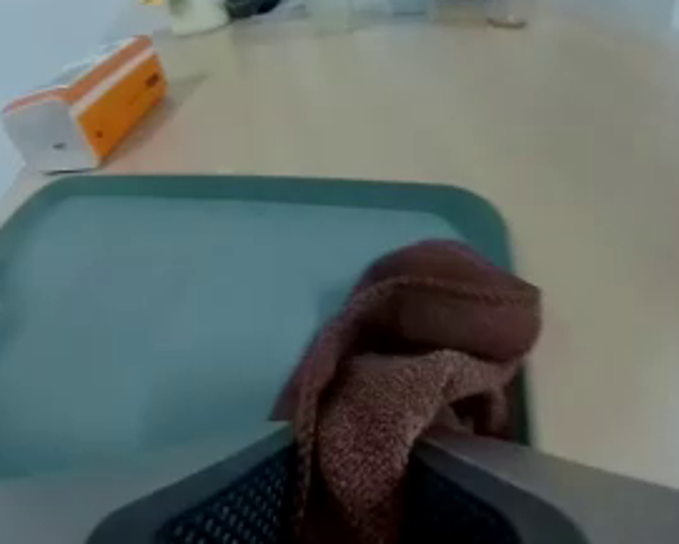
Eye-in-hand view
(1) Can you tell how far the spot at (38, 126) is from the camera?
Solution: Its depth is about 26.2 centimeters.
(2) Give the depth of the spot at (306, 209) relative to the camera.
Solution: Its depth is about 21.9 centimeters.
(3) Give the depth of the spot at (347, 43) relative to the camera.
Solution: Somewhere near 43.2 centimeters.
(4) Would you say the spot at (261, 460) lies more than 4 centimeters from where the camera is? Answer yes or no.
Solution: Yes
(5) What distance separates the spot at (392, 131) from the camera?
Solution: That's 27.2 centimeters.
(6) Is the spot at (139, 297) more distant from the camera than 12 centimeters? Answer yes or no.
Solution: Yes
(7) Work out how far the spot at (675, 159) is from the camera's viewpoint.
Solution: Somewhere near 21.5 centimeters.
